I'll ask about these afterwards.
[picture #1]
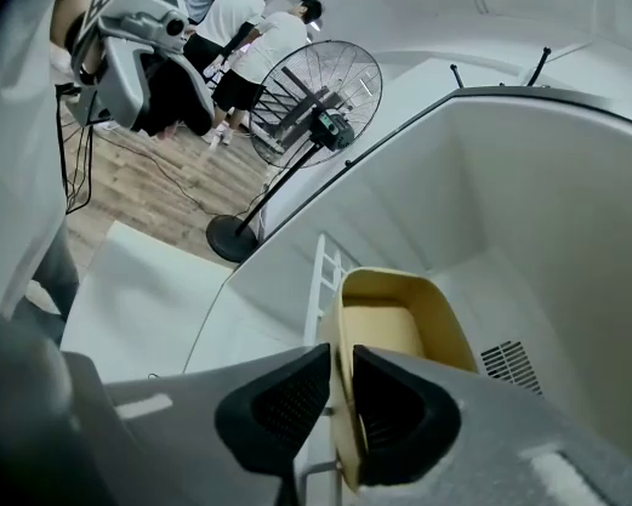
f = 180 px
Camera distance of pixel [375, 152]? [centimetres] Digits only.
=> 16
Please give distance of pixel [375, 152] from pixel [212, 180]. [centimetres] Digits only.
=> 178
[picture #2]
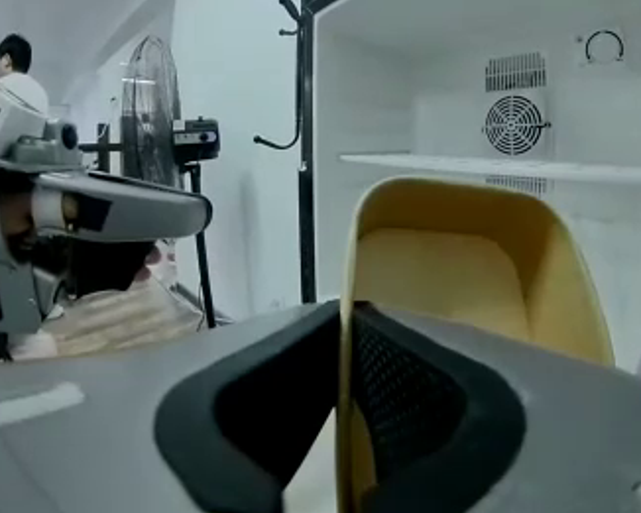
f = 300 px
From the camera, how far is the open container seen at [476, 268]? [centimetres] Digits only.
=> 15
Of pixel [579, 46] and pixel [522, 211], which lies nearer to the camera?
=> pixel [522, 211]
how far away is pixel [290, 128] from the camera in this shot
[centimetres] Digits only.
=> 100
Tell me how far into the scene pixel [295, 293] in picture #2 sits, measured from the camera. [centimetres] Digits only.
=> 123
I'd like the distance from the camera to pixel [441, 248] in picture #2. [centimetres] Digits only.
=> 15
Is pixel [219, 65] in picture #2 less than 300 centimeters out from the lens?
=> Yes
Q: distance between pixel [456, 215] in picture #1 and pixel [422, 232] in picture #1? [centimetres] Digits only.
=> 5
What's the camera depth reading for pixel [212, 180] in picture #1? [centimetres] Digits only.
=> 152
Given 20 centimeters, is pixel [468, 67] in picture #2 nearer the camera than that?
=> No
